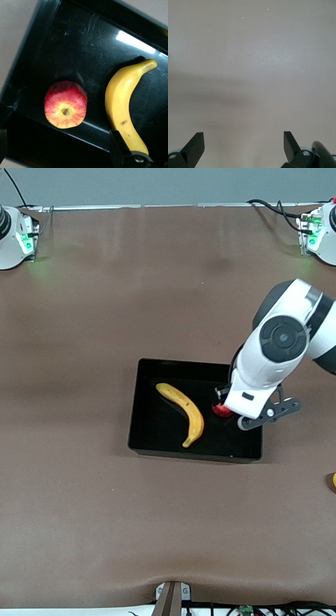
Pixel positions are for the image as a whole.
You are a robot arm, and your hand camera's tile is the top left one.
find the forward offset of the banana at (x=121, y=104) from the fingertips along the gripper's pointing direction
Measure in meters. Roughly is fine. 0.12
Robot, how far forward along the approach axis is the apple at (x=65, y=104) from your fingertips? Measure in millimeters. 88
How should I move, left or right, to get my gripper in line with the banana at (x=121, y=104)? right
